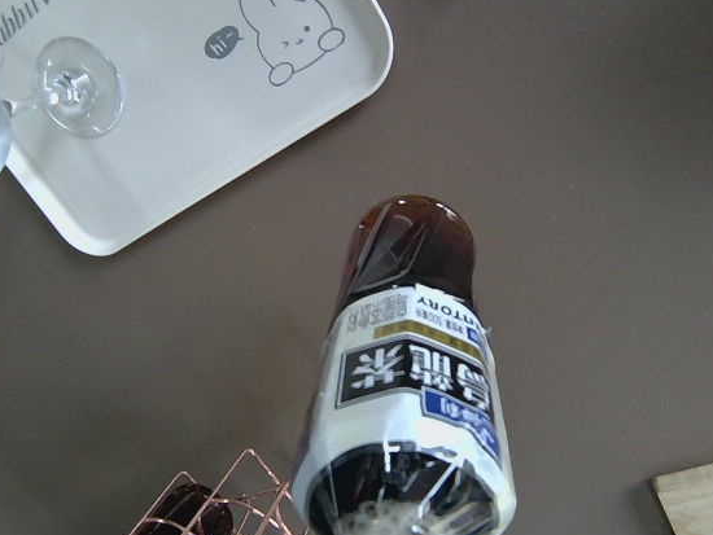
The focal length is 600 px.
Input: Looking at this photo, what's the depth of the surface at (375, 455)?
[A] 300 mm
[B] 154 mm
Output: [B] 154 mm
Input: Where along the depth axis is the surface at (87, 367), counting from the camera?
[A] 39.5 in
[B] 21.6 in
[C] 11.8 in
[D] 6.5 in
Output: [B] 21.6 in
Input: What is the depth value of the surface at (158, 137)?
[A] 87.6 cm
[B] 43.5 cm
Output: [B] 43.5 cm
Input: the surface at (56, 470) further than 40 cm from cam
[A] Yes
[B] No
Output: [A] Yes
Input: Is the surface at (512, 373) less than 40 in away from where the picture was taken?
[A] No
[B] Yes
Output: [B] Yes
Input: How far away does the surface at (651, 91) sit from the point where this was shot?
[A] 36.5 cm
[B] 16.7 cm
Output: [A] 36.5 cm
